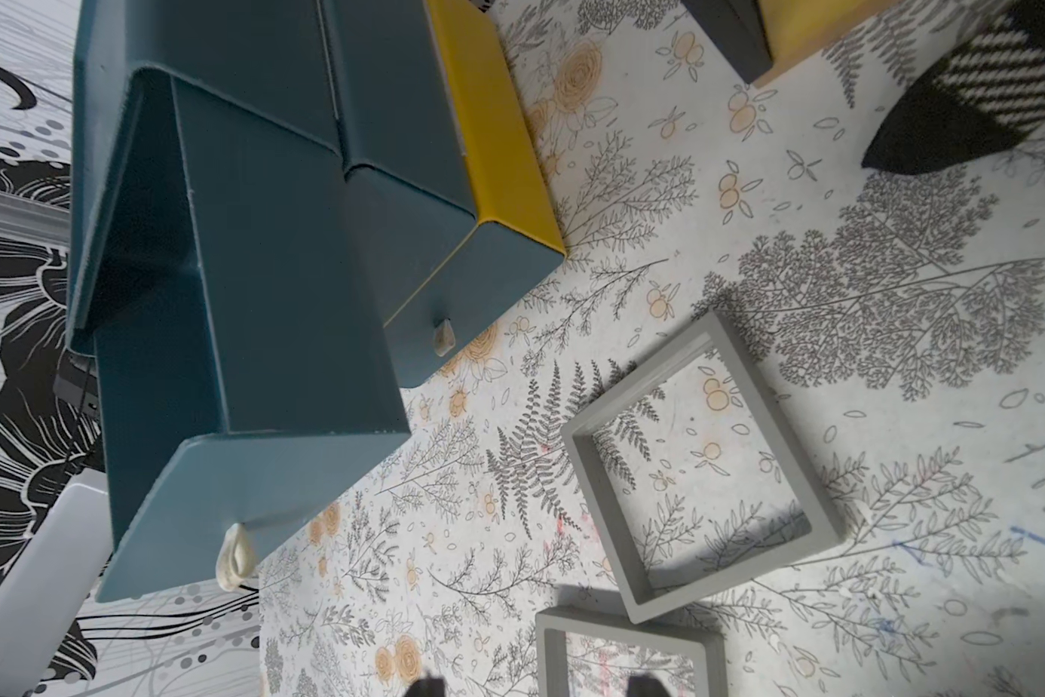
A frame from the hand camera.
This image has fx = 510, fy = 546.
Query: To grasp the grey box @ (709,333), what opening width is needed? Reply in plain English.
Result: That'd be about 11.0 cm.
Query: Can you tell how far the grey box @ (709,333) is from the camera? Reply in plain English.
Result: 24.0 cm.
